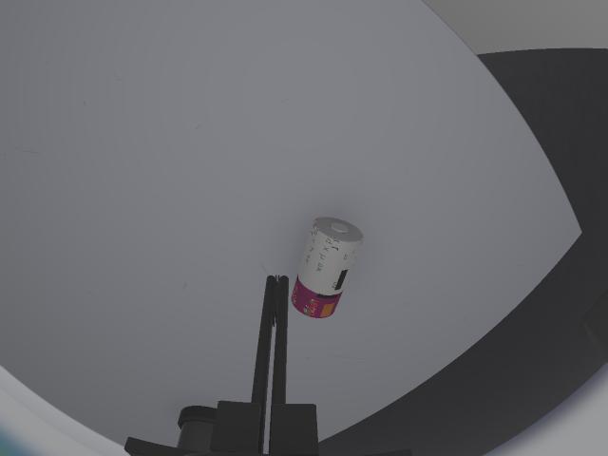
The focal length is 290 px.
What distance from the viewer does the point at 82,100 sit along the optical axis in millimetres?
152

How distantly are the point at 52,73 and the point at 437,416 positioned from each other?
2749 millimetres

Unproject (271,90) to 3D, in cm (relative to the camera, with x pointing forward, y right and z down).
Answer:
(15.9, -1.9, -8.1)

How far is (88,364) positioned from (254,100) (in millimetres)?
376

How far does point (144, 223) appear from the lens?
0.195 m

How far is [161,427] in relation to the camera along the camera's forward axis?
1.147 ft

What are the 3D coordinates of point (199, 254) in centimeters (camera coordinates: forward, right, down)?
(20.7, -7.7, 1.9)

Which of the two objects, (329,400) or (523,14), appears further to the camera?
(523,14)

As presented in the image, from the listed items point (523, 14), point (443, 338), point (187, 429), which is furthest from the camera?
point (523, 14)

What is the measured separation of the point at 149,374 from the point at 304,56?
349mm

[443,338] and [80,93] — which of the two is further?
[443,338]

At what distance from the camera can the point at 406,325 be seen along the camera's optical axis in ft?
0.796

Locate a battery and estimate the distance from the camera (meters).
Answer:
(326, 266), 0.174 meters

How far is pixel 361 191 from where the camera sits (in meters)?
0.187

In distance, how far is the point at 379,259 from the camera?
0.211 metres

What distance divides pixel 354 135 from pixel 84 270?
0.255 metres

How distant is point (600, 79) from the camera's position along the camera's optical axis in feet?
2.567

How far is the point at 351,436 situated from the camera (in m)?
1.966
